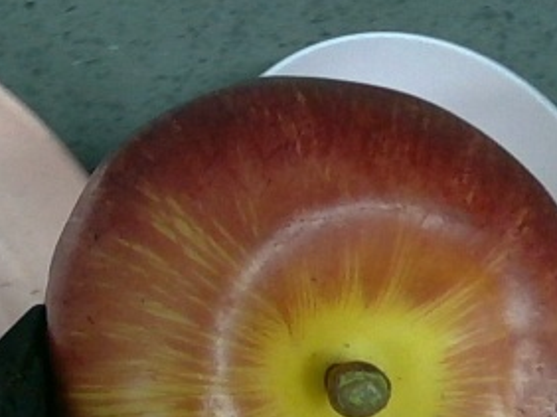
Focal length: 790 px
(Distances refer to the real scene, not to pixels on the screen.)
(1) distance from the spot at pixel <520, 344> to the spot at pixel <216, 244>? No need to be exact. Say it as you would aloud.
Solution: Four centimetres.
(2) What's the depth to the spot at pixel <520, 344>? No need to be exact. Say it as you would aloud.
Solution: Nine centimetres.
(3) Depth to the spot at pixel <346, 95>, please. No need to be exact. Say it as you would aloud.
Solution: Ten centimetres.
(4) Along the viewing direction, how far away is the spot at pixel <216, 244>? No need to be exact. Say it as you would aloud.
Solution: Nine centimetres.
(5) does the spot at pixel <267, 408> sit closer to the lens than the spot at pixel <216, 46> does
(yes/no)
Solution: Yes.
